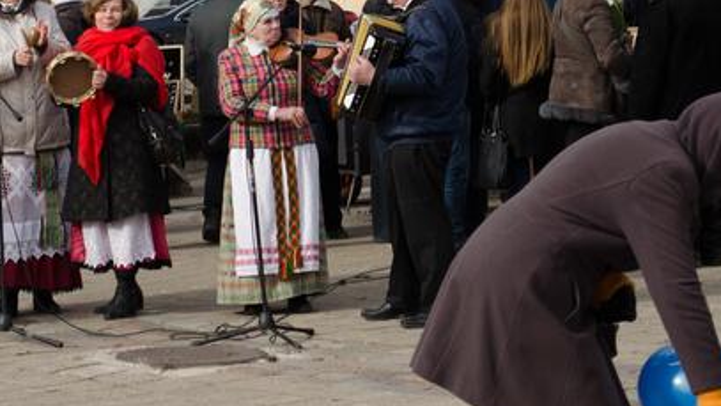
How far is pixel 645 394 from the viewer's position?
18.6 feet

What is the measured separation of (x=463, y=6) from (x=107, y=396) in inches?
205

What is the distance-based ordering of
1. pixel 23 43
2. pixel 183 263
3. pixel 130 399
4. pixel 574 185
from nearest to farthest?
1. pixel 574 185
2. pixel 130 399
3. pixel 23 43
4. pixel 183 263

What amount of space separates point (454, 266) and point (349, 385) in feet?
14.0

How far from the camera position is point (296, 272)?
11983 millimetres

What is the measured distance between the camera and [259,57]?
468 inches

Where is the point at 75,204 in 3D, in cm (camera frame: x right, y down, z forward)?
(-148, 1, 1209)

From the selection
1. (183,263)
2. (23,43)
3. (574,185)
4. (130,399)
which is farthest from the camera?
(183,263)

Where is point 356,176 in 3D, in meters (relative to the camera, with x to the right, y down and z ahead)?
(-0.03, -0.20, 17.32)

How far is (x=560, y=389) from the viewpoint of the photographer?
5497 mm

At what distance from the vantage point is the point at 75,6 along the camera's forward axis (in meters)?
14.6

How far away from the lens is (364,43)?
37.3 feet

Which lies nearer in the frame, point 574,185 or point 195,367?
point 574,185

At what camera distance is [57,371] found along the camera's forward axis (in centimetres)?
1059

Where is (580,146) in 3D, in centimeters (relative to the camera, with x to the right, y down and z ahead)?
(52, -13, 552)

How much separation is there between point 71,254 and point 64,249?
0.15ft

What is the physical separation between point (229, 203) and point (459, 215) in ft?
7.06

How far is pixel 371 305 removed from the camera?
12.4 metres

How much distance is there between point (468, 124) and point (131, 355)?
12.1ft

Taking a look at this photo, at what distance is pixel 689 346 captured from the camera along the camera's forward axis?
5.29m

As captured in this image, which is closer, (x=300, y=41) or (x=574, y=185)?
(x=574, y=185)

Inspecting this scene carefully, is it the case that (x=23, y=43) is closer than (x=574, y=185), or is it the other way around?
(x=574, y=185)

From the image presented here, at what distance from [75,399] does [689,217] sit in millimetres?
5016
